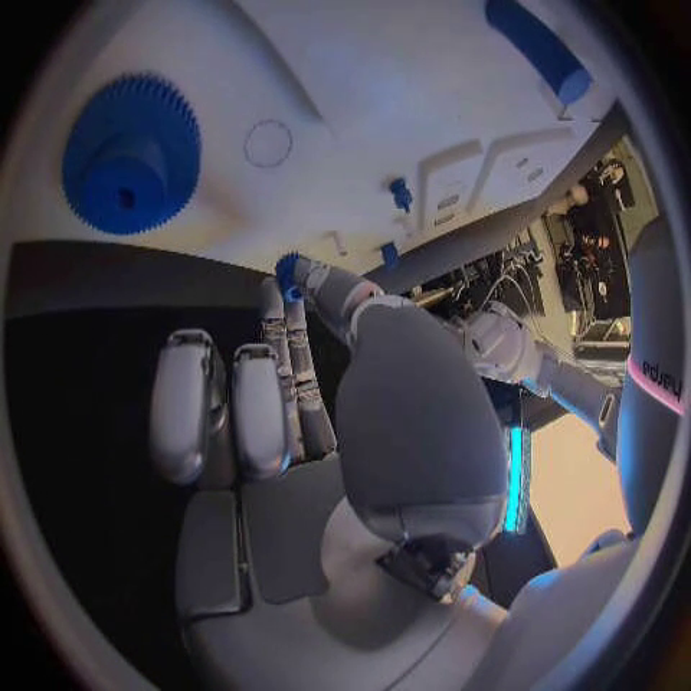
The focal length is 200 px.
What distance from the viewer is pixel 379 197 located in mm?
141

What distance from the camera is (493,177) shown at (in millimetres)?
125

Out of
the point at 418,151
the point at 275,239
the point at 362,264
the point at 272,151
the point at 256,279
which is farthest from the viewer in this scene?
the point at 362,264

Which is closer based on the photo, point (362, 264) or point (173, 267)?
point (173, 267)

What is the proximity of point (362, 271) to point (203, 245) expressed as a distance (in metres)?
0.236

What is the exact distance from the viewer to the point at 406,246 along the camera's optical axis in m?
0.260

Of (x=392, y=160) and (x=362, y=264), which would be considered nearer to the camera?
(x=392, y=160)

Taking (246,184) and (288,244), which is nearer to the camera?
(246,184)

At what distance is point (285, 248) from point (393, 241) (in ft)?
0.463

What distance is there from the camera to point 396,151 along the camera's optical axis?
97mm

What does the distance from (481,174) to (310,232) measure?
16.5cm

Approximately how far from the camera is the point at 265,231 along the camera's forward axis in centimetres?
13.0

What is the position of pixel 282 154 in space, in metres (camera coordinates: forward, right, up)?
(0.078, -0.029, 0.078)

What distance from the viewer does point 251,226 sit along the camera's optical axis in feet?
0.388

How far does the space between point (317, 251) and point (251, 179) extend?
0.363ft

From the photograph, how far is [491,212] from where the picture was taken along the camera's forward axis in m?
0.205

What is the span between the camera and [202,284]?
0.157m

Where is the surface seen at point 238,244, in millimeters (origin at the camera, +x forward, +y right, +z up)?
(129, -78, 62)

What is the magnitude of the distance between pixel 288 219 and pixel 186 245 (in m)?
0.075

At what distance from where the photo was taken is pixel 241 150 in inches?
2.59

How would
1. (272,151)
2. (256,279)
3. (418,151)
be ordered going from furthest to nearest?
(256,279), (418,151), (272,151)

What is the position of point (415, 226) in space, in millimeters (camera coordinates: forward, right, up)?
(206, 90, 114)

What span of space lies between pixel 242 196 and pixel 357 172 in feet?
0.242
